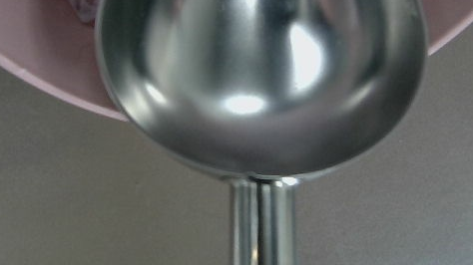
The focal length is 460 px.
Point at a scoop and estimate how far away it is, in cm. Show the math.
Position in the image: (265, 60)
Edge pixels: (102, 78), (401, 116)
Size in pixels = √((401 - 102)² + (116 - 78)²) = 301 px
Actual size ≈ 9.3 cm
Distance = focal length × actual size / size in pixels = 460 × 9.3 / 301 = 14.2 cm
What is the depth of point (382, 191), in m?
0.278
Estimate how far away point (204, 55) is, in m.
0.138
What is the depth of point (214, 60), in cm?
13.8
